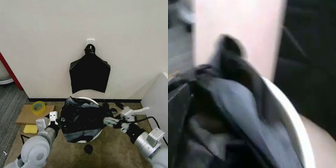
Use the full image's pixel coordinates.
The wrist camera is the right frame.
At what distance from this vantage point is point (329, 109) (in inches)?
18.09

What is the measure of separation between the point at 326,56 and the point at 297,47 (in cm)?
6.8

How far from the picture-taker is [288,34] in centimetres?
45.9

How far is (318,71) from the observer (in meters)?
0.449

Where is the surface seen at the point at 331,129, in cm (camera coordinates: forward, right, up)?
(46.9, 19.1, -8.3)

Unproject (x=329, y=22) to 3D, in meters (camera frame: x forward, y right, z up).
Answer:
(0.403, 0.159, 0.094)

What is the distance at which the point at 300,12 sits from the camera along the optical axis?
42.9cm

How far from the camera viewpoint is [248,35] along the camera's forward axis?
24.73 inches

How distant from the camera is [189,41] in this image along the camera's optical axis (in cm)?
117.6

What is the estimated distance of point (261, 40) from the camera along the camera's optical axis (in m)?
0.597

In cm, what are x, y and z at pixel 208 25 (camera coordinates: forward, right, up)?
(77.5, -17.6, 17.3)

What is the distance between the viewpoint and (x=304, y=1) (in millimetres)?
418

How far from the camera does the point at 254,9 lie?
1.927ft
